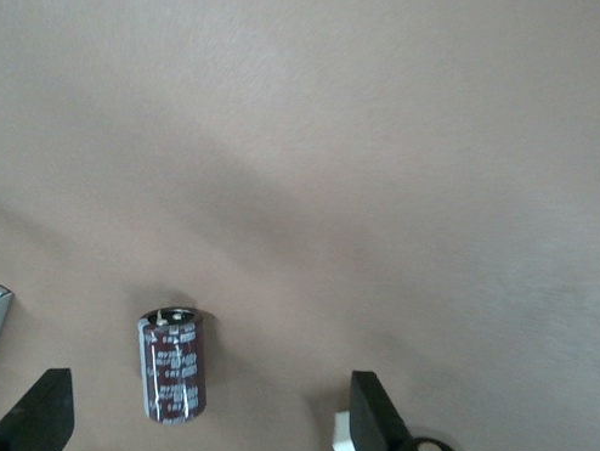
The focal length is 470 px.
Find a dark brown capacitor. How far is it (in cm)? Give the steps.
Position in the image: (170, 364)
Endpoints: (169, 307), (177, 424)
Size in the image = √((177 - 169)² + (424 - 307)²) = 117 px
Physical size ≈ 5.3 cm
Distance from the camera = focal length · physical size / size in the image = 470 · 5.3 / 117 = 21.3 cm
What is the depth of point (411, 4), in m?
0.195
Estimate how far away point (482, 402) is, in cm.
21.8
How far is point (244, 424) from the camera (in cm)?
24.0
